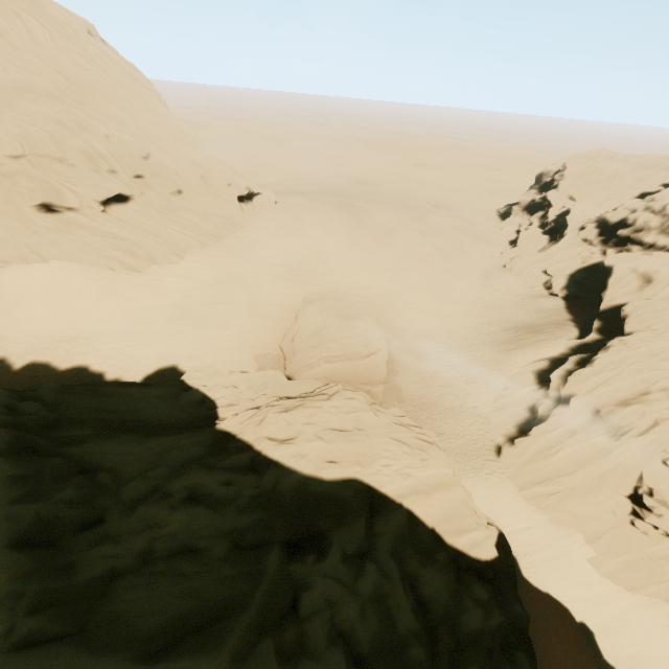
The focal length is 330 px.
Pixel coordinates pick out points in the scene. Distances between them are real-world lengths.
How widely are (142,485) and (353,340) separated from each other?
18.2 meters

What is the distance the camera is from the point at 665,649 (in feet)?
59.8

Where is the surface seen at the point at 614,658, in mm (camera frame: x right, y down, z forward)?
(15164, 17545, 18141)

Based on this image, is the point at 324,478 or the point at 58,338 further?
the point at 58,338

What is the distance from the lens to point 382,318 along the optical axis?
113 feet

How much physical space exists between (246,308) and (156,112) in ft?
79.9

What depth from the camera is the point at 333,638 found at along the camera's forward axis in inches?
329

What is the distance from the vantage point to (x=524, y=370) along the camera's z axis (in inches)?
1207

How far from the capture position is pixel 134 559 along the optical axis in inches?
360

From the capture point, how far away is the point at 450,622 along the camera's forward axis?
983cm

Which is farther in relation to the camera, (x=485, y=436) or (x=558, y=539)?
(x=485, y=436)

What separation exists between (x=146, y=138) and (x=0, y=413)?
32.6 m

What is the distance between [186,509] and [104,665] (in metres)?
3.58

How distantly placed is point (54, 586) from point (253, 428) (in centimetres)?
653

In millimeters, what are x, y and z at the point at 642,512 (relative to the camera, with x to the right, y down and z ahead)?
(17932, 10382, 19484)

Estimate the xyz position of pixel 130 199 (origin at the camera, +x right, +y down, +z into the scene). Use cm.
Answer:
(-2005, -1328, 3281)

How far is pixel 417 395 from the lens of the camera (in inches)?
1150

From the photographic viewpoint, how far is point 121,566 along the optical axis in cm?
895

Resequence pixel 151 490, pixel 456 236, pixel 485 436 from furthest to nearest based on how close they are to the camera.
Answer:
pixel 456 236 → pixel 485 436 → pixel 151 490

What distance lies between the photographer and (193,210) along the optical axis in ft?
121

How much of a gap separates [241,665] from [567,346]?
116 ft

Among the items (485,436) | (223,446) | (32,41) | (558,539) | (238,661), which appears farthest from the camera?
(32,41)
